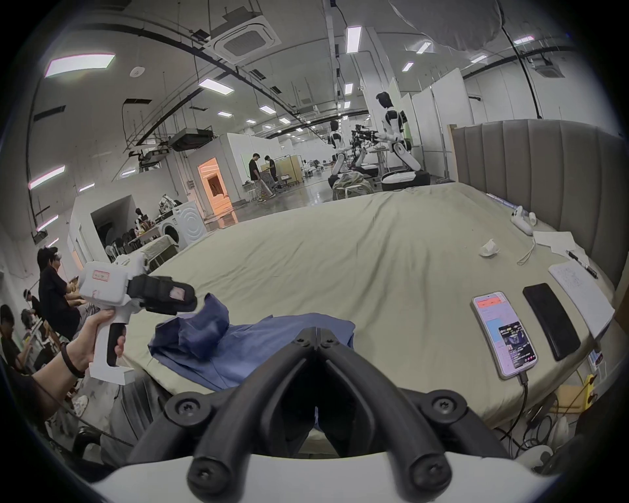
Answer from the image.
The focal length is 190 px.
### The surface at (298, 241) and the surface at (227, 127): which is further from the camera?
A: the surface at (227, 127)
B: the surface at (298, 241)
A

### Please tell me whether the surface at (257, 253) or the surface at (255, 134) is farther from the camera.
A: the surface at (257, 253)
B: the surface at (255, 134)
B

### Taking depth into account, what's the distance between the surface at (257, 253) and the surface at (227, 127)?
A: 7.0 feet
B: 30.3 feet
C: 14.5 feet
B

